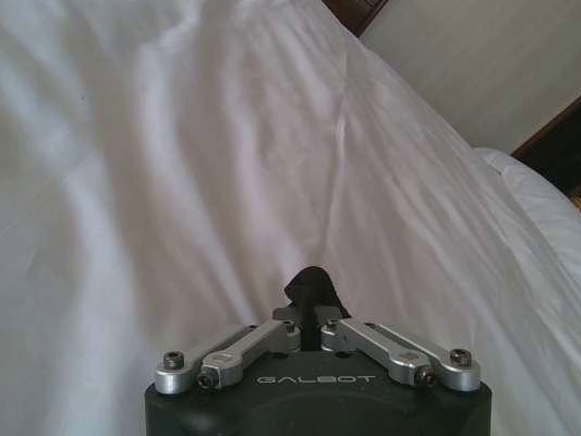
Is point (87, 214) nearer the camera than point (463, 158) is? yes
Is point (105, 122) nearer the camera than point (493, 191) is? yes
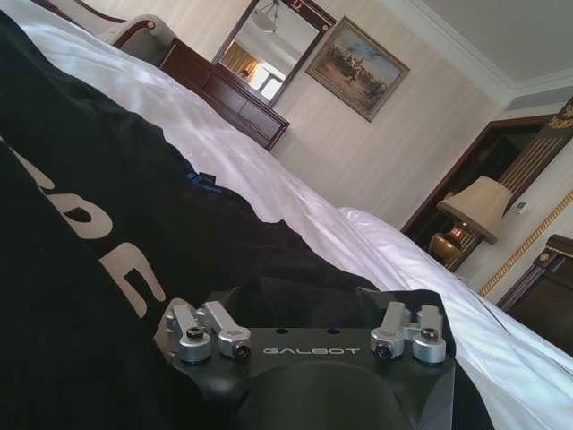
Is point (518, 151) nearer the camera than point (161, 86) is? no
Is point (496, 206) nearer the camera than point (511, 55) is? yes
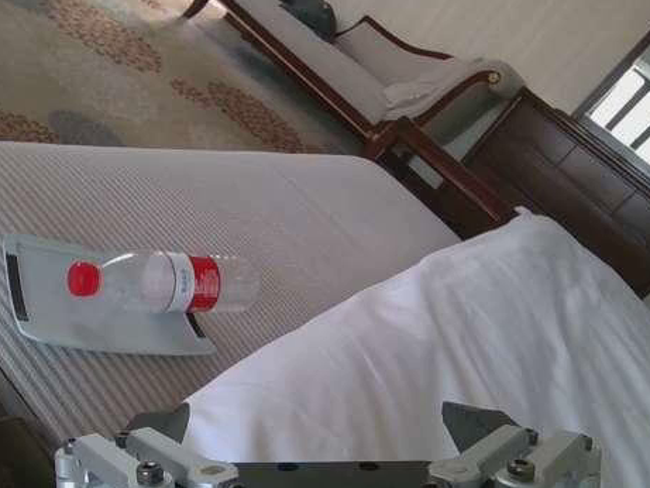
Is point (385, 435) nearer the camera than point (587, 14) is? yes
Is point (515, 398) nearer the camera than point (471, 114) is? yes
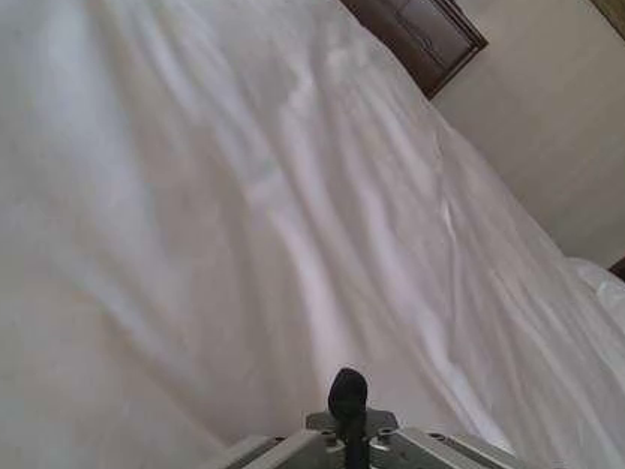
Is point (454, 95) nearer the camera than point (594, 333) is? no
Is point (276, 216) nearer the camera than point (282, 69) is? yes
